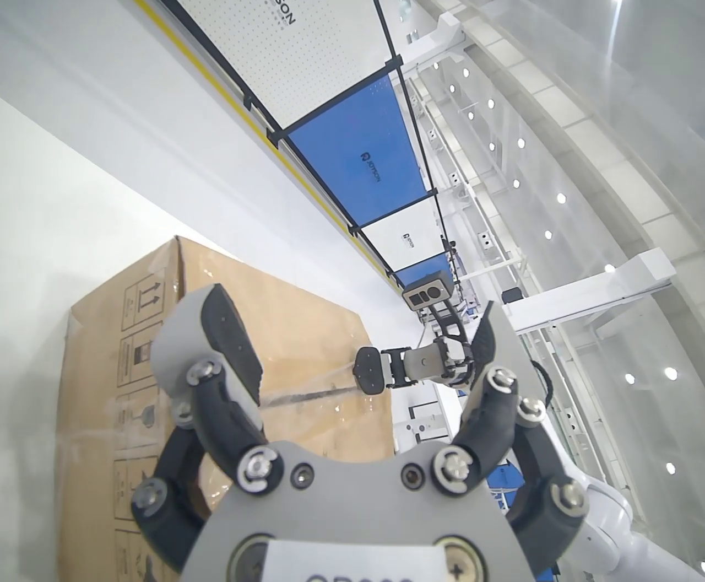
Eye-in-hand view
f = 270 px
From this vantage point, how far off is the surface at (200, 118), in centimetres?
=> 137.6
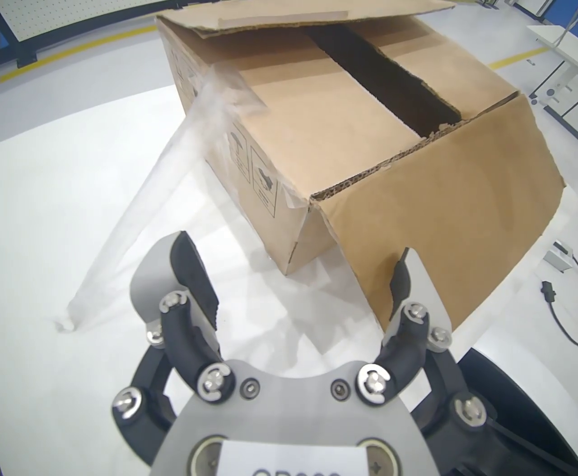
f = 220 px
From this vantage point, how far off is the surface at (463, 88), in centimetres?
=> 20.1
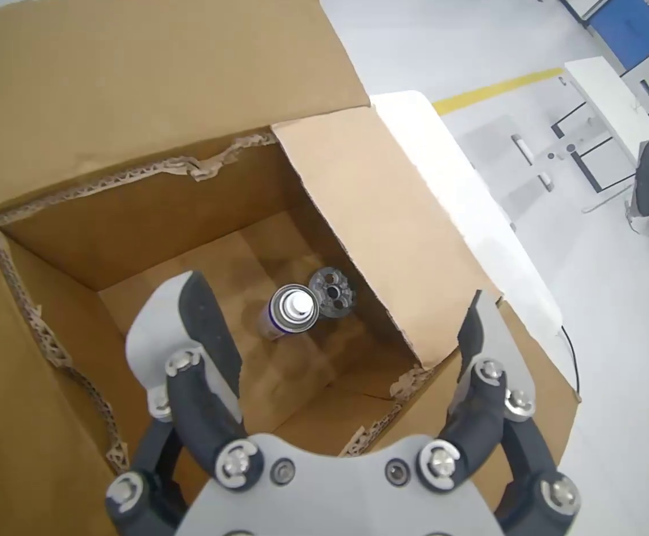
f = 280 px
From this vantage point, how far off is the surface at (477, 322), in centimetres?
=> 9.9
